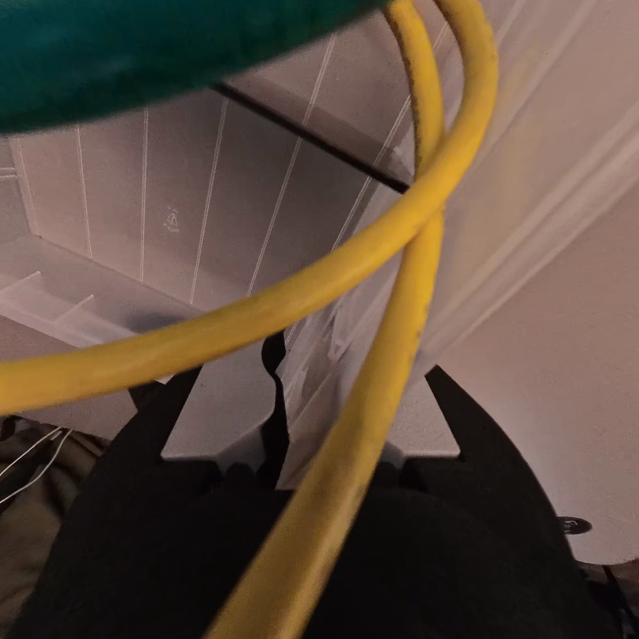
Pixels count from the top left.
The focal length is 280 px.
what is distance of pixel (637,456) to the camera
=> 0.196 meters.
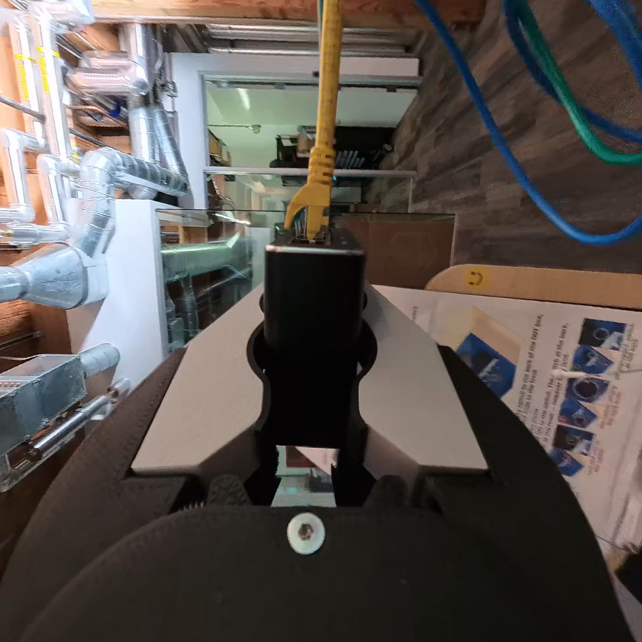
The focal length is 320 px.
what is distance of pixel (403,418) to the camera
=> 0.074 meters.
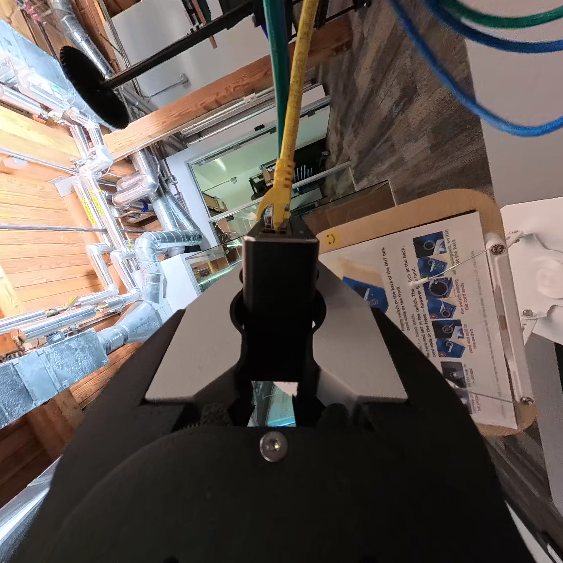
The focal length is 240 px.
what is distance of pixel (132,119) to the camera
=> 2.969 meters.
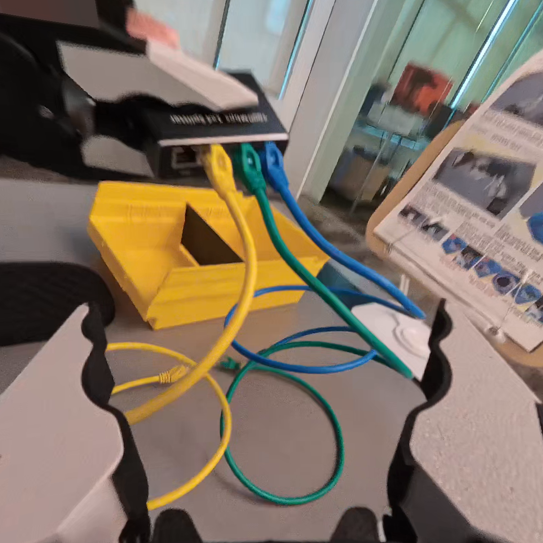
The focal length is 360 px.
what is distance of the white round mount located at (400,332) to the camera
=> 0.642 meters.
